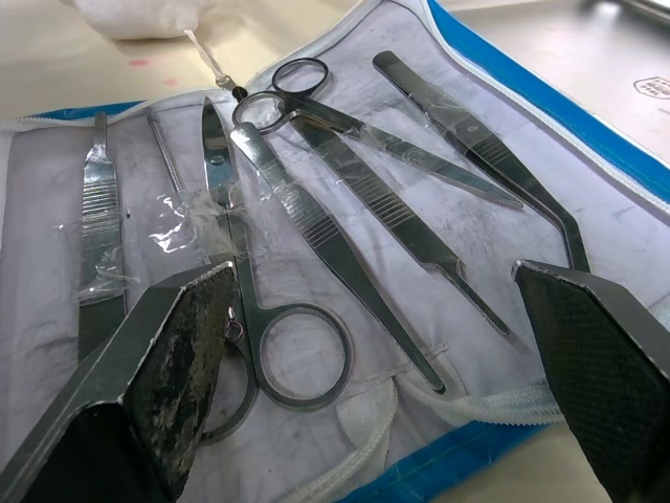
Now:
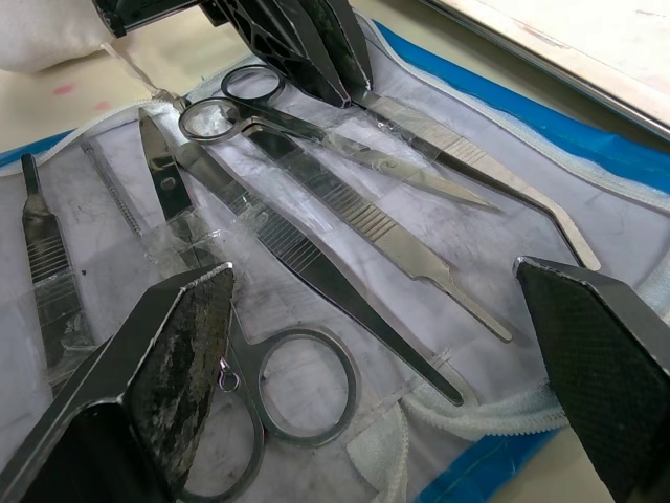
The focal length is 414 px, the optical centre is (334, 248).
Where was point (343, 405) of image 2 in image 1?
[338, 374]
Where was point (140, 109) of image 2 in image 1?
[206, 97]
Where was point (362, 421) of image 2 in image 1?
[355, 388]
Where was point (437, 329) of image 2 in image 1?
[439, 322]
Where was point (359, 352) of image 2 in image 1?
[363, 328]
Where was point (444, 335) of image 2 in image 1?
[445, 329]
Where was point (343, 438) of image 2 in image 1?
[334, 399]
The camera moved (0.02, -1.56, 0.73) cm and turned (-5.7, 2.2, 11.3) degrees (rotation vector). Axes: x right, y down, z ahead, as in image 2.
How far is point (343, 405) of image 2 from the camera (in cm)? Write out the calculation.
In image 1: (338, 374)
Lens distortion: small
Corrected for the turn = (338, 374) rotated by (5.7, -2.2, -11.3) degrees = (342, 329)
Parallax in y = 329 - 405 = -76 px
Pixels from centre = 329 - 248 = 81 px
Depth = (focal length * move down - pixels from centre * move ahead) / parallax = (414 * (-1.56) - 81 * 0.73) / (-76) = (-645.84 - 59.13) / (-76) = -704.97 / (-76) = 9.3 cm
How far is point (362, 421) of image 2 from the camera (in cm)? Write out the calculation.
In image 1: (355, 388)
Lens distortion: small
Corrected for the turn = (355, 388) rotated by (5.7, -2.2, -11.3) degrees = (361, 338)
Parallax in y = 338 - 421 = -83 px
Pixels from centre = 338 - 248 = 90 px
Depth = (focal length * move down - pixels from centre * move ahead) / parallax = (414 * (-1.56) - 90 * 0.73) / (-83) = (-645.84 - 65.7) / (-83) = -711.54 / (-83) = 8.6 cm
